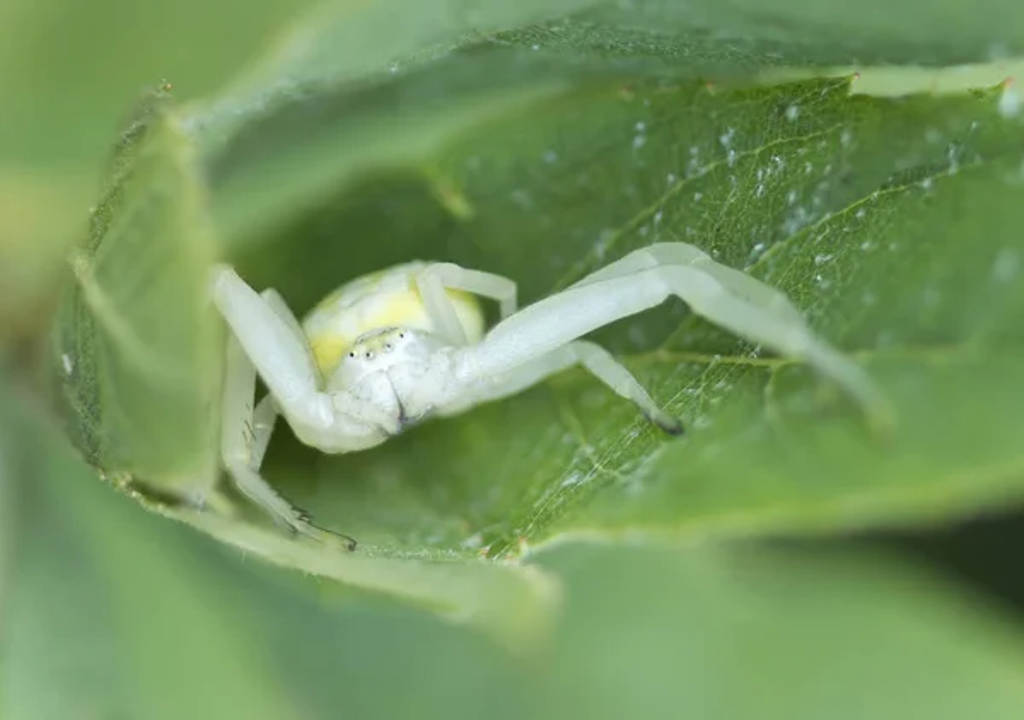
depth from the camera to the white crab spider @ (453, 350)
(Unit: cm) 6.3 centimeters
